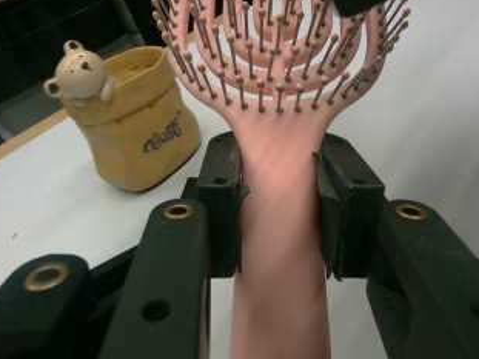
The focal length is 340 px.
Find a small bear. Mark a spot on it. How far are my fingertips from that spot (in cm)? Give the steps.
Where the fingertips would meet: pixel (283, 180), depth ≈ 11.2 cm
Small bear: pixel (80, 80), depth ≈ 18.6 cm
Forward = object depth - fingertip depth = 18.6 - 11.2 = 7.4 cm
Right of the fingertips ≈ -10.7 cm
Down from the fingertips ≈ -5.4 cm
Straight-line distance = √(forward² + right² + down²) = √(7.4² + (-10.7)² + (-5.4)²) = 14.1 cm
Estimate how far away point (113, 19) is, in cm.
160.1
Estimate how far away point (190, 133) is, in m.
0.254
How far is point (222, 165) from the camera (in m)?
0.086
